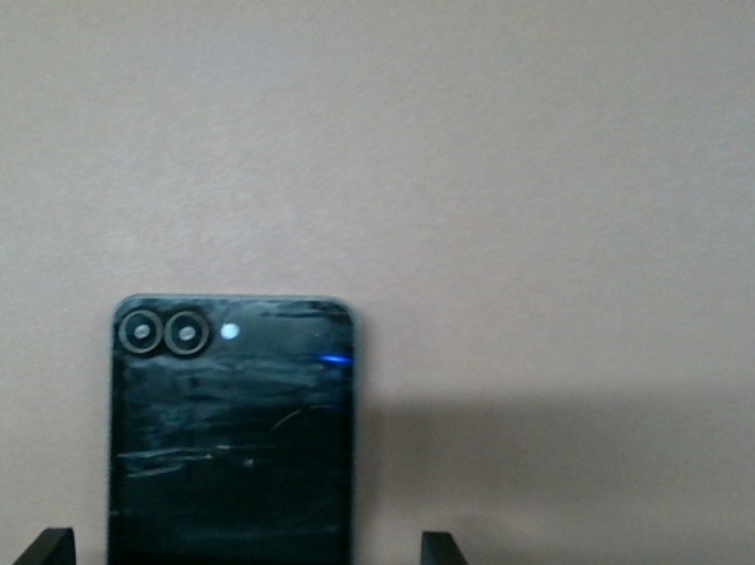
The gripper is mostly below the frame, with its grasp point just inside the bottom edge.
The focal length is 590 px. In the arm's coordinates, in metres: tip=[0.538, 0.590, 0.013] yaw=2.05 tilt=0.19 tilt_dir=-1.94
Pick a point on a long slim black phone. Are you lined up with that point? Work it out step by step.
Long slim black phone: pixel (232, 417)
Where the gripper would land: (253, 545)
Offset right in the picture ≈ -0.005 m
Offset up in the picture ≈ 0.036 m
Picture right, in the arm's axes = (cos(yaw), sin(yaw)) = (cos(2.05), sin(2.05)) = (-0.461, 0.887)
Picture up, in the arm's axes = (-sin(yaw), cos(yaw)) = (-0.887, -0.461)
Move = offset right × picture right + offset up × picture up = -0.005 × (-0.461, 0.887) + 0.036 × (-0.887, -0.461) = (-0.030, -0.021) m
New position = tip + move = (0.538, 0.590) + (-0.030, -0.021) = (0.508, 0.569) m
Distance to move = √((-0.030)² + (-0.021)²) = 0.037 m
Lined up (within 0.02 m)? 0.037 ≥ 0.02, so no
